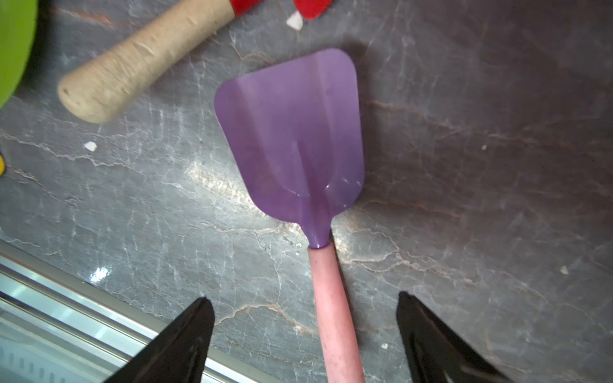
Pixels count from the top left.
<question>Is the purple scoop at pixel (292, 139) higher or lower than the gripper's aim point in the wrist camera, and by what distance in cm? No need to be exact. Return JSON. Use signs: + is up.</question>
<answer>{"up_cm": 6}</answer>
<question>What is the forward (approach-axis) distance from the jaw tips to the purple scoop at pixel (292, 139) in cm? No need to be exact. Return JSON.</question>
<answer>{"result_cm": 6}</answer>
